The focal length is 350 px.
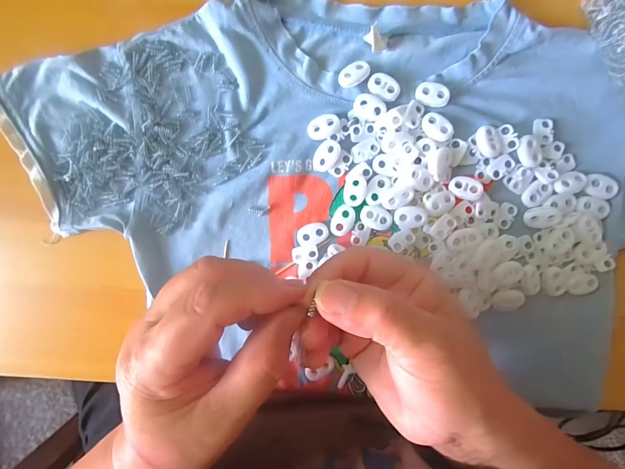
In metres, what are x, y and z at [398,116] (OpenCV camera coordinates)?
(0.057, -0.079, 0.232)

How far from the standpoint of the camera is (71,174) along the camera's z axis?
0.794 ft

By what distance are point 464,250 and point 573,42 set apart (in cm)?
15.7

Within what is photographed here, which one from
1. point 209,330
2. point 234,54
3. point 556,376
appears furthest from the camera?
point 556,376

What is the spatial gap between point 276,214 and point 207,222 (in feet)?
0.162

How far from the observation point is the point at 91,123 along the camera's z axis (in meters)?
0.241

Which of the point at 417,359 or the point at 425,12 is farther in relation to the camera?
the point at 425,12

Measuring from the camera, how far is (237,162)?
24.3 centimetres

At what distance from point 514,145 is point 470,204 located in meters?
0.048

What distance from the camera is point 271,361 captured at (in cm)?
14.8

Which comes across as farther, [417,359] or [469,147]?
[469,147]

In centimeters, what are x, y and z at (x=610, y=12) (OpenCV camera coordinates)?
(18.9, -14.1, 21.9)

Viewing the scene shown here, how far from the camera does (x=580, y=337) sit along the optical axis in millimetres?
250

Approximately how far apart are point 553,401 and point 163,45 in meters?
0.380

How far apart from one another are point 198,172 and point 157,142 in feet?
0.113

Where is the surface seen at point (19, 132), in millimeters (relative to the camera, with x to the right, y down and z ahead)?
(-204, -71, 241)

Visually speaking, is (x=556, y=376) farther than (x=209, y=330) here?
Yes

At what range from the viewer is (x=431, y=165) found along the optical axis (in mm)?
231

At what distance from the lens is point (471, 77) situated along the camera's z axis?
23.5cm

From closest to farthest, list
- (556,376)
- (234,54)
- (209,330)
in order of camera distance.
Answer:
(209,330) < (234,54) < (556,376)

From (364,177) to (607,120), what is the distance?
0.555ft

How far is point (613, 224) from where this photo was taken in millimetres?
242

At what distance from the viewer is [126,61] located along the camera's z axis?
9.29 inches
